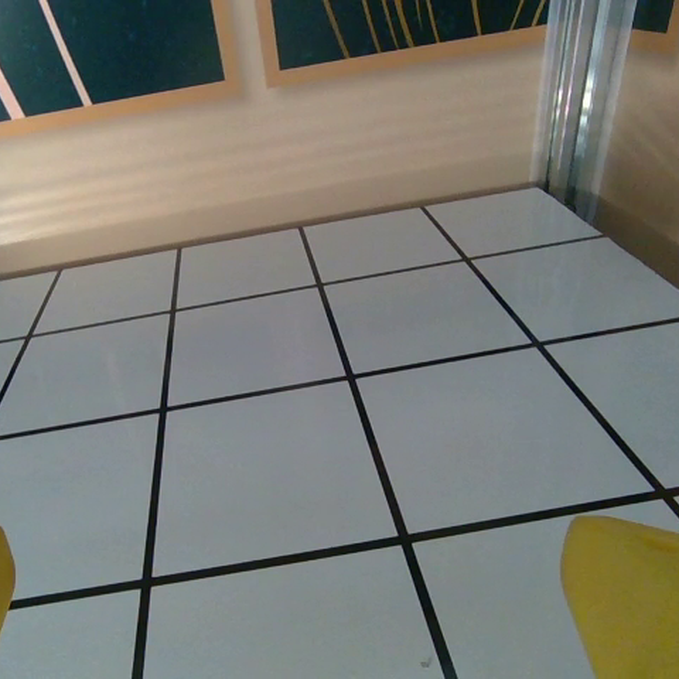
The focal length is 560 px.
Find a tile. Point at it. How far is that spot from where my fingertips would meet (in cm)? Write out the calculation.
Where the fingertips would meet: pixel (282, 551), depth ≈ 9.3 cm
Tile: pixel (341, 616), depth ≈ 19.2 cm
Forward = object depth - fingertip depth = 19.2 - 9.3 = 9.9 cm
Right of the fingertips ≈ 2.3 cm
Down from the fingertips ≈ 5.9 cm
Distance = sqrt(forward^2 + right^2 + down^2) = sqrt(9.9^2 + 2.3^2 + 5.9^2) = 11.8 cm
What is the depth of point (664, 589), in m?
0.069
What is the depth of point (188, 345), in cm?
34.1
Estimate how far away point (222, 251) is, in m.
0.443
